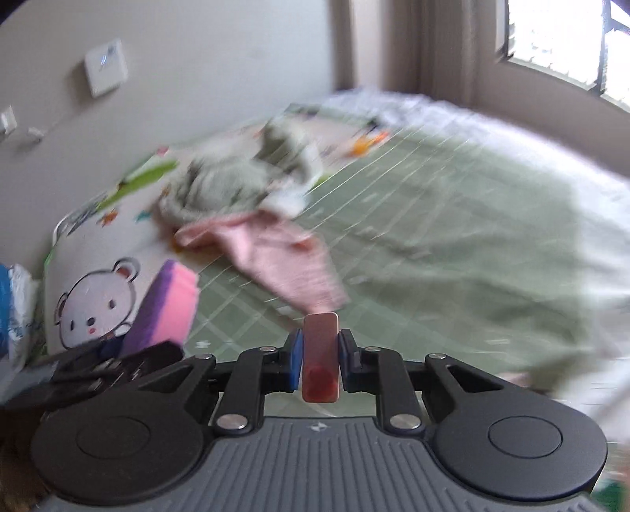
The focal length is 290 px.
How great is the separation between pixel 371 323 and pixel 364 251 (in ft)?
0.40

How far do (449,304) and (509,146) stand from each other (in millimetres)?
679

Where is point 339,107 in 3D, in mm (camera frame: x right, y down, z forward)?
(70, -581, 955)

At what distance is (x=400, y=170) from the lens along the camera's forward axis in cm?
58.8

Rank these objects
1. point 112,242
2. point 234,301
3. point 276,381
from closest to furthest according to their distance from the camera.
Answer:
point 276,381 < point 234,301 < point 112,242

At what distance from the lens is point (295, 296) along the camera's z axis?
0.36 meters

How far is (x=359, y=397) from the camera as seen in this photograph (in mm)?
267

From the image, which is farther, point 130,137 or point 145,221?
point 130,137

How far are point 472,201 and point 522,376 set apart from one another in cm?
35.9

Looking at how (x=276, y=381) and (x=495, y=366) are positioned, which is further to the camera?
(x=495, y=366)

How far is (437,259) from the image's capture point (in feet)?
1.30

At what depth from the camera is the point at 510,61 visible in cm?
116.2

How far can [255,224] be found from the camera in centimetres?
46.1

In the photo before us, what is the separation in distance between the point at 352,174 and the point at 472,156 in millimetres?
332

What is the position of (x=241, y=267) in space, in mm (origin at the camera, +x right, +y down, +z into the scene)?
(-111, 1, 403)

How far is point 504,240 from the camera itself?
1.361 ft

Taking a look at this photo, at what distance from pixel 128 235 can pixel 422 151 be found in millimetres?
688

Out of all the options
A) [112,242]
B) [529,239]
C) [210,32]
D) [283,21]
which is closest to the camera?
[529,239]

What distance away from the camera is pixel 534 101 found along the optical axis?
1207 mm

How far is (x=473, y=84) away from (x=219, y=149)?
1677 millimetres

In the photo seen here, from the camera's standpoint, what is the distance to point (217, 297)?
0.38 m

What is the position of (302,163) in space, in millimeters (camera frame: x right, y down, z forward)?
(-37, -213, 577)

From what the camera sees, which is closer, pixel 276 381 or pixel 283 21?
pixel 276 381
